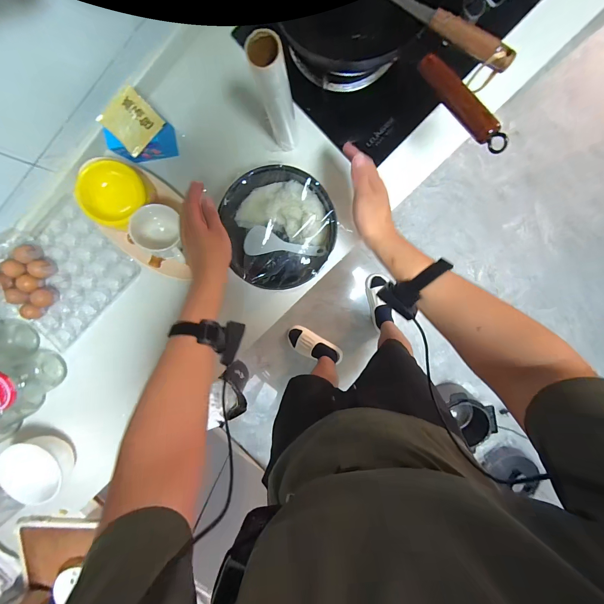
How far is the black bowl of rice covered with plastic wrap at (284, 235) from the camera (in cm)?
55.8
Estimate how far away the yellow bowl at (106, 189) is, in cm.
55.5
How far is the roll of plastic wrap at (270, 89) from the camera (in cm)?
47.3
